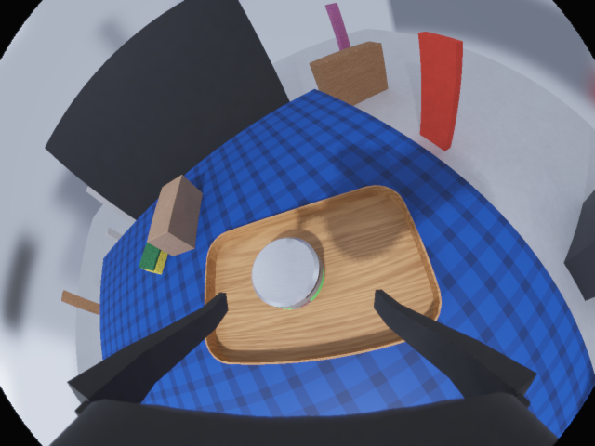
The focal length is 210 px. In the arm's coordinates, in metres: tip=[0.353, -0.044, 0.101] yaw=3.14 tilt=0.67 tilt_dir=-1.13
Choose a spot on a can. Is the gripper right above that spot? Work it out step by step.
Can: pixel (287, 273)
Going straight down, the gripper lands at: (338, 317)
Gap right in the image ≈ -0.047 m
Gap up in the image ≈ 0.049 m
Image right, in the arm's axes = (cos(yaw), sin(yaw)) = (cos(3.14), sin(3.14)) = (-1.000, 0.002)
Image up, in the arm's axes = (-sin(yaw), cos(yaw)) = (-0.002, -1.000)
Move = gap right × image right + gap up × image up = -0.047 × (-1.000, 0.002) + 0.049 × (-0.002, -1.000) = (0.047, -0.049) m
Goal = tip + move = (0.353, -0.044) + (0.047, -0.049) = (0.400, -0.093) m
Length of the move = √(0.047² + (-0.049)²) = 0.068 m
Lined up (within 0.02 m)? 0.068 ≥ 0.02, so no
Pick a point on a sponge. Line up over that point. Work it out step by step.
Sponge: pixel (153, 259)
Going straight down, the gripper lands at: (338, 317)
Gap right in the image ≈ -0.342 m
Gap up in the image ≈ 0.099 m
Image right, in the arm's axes = (cos(yaw), sin(yaw)) = (cos(3.14), sin(3.14)) = (-1.000, 0.002)
Image up, in the arm's axes = (-sin(yaw), cos(yaw)) = (-0.002, -1.000)
Move = gap right × image right + gap up × image up = -0.342 × (-1.000, 0.002) + 0.099 × (-0.002, -1.000) = (0.342, -0.100) m
Goal = tip + move = (0.353, -0.044) + (0.342, -0.100) = (0.695, -0.144) m
Length of the move = √(0.342² + (-0.100)²) = 0.356 m
Lined up to begin with (within 0.02 m)? 0.356 ≥ 0.02, so no
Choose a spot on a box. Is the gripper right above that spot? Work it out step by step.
Box: pixel (176, 217)
Going straight down, the gripper lands at: (338, 317)
Gap right in the image ≈ -0.252 m
Gap up in the image ≈ 0.159 m
Image right, in the arm's axes = (cos(yaw), sin(yaw)) = (cos(3.14), sin(3.14)) = (-1.000, 0.002)
Image up, in the arm's axes = (-sin(yaw), cos(yaw)) = (-0.002, -1.000)
Move = gap right × image right + gap up × image up = -0.252 × (-1.000, 0.002) + 0.159 × (-0.002, -1.000) = (0.252, -0.160) m
Goal = tip + move = (0.353, -0.044) + (0.252, -0.160) = (0.605, -0.204) m
Length of the move = √(0.252² + (-0.160)²) = 0.299 m
Lined up (within 0.02 m)? 0.299 ≥ 0.02, so no
